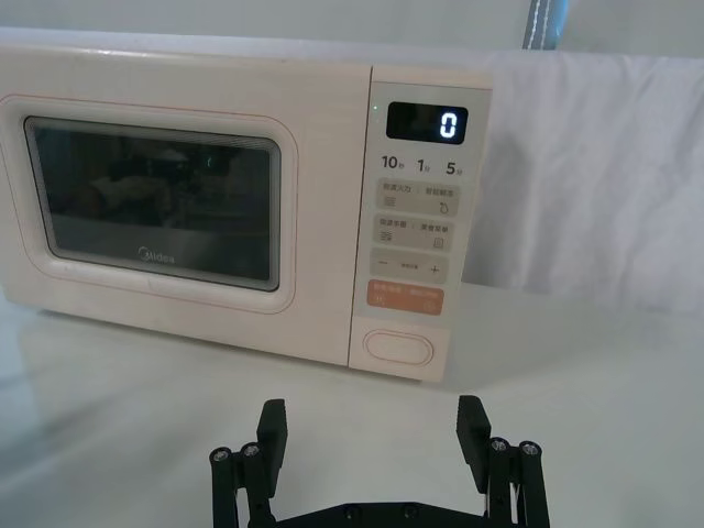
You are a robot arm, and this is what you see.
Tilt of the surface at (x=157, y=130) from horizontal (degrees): 76
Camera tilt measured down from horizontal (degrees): 23
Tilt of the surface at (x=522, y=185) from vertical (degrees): 0
